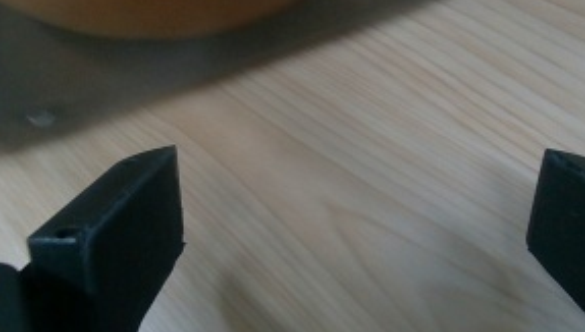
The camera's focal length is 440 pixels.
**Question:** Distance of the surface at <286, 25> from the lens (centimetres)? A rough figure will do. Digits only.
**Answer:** 16

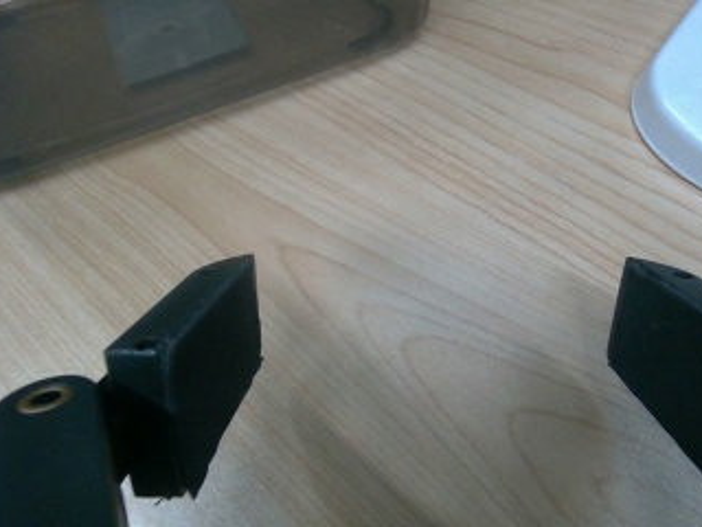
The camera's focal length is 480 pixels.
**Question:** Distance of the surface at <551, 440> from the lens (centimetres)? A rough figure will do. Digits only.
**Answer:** 10

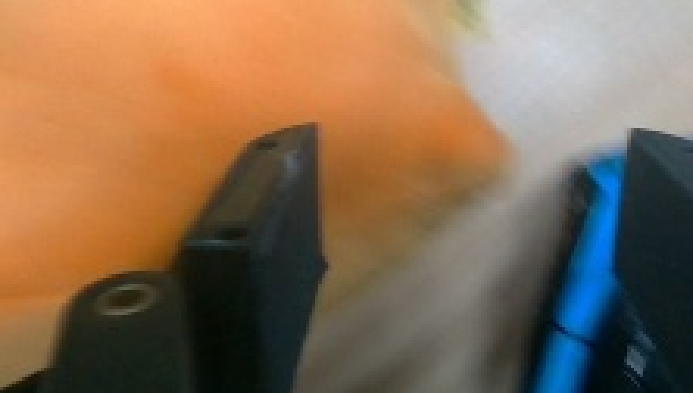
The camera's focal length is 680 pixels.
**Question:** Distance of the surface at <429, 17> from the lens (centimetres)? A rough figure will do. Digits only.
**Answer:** 19

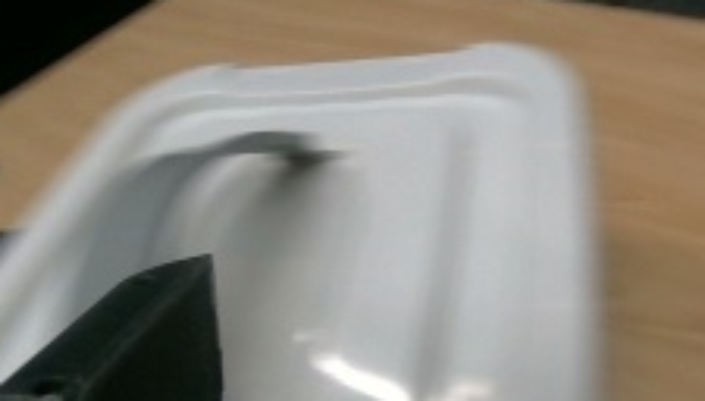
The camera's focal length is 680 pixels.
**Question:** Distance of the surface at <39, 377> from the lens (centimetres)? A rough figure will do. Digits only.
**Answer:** 7

